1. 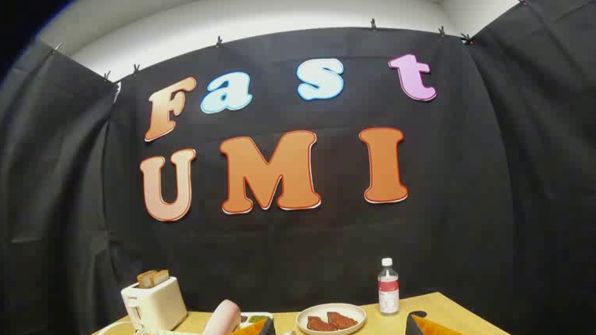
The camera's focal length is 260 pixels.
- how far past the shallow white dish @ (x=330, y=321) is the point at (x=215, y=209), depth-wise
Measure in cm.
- approximately 30.2 centimeters
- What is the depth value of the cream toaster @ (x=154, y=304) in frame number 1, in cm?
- approximately 51.4 centimeters
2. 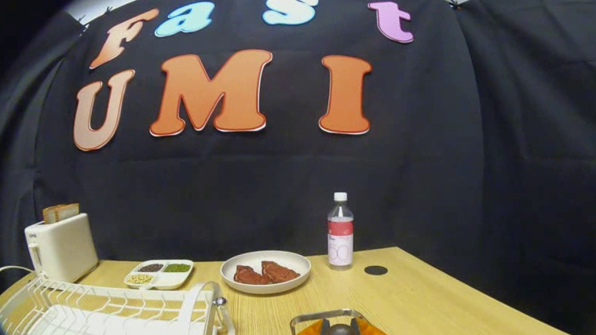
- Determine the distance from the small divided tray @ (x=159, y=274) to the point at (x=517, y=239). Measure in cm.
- approximately 106.3 centimeters
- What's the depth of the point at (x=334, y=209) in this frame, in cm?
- approximately 57.0 centimeters
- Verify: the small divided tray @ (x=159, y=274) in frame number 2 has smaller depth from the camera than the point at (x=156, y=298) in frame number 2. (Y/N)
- N
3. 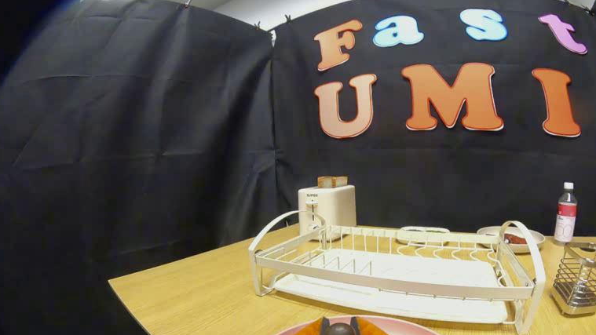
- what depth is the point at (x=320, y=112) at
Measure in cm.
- approximately 111.5 centimeters
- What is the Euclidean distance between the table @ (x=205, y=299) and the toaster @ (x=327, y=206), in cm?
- approximately 40.4 centimeters
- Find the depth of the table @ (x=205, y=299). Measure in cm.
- approximately 34.7 centimeters
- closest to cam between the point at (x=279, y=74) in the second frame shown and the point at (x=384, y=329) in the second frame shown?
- the point at (x=384, y=329) in the second frame shown
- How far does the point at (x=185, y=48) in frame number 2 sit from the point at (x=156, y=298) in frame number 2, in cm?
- approximately 81.8 centimeters
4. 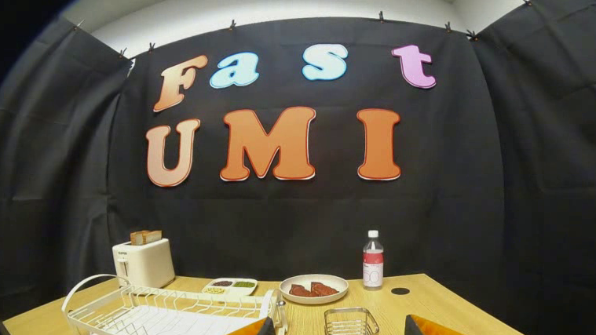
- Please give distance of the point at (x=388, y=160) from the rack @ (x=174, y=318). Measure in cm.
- approximately 85.2 centimeters
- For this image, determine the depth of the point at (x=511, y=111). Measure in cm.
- approximately 75.9 centimeters
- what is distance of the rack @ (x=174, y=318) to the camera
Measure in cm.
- approximately 42.1 centimeters
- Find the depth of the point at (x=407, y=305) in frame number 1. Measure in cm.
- approximately 64.7 centimeters
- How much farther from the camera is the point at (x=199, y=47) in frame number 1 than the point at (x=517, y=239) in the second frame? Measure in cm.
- 54.7 centimeters
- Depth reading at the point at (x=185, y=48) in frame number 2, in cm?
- approximately 71.5 centimeters
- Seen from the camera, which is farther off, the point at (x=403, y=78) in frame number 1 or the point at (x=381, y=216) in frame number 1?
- the point at (x=403, y=78) in frame number 1
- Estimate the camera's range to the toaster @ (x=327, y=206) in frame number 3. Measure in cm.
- approximately 65.4 centimeters
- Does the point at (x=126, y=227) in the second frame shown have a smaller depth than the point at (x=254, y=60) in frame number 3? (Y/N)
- Y
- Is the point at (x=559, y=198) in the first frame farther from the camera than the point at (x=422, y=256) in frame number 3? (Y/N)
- Y
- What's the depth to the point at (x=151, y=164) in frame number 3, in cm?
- approximately 84.1 centimeters
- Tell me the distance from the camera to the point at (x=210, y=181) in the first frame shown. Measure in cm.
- approximately 91.7 centimeters
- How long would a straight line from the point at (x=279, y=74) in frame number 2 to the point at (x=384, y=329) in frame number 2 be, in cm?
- approximately 75.9 centimeters
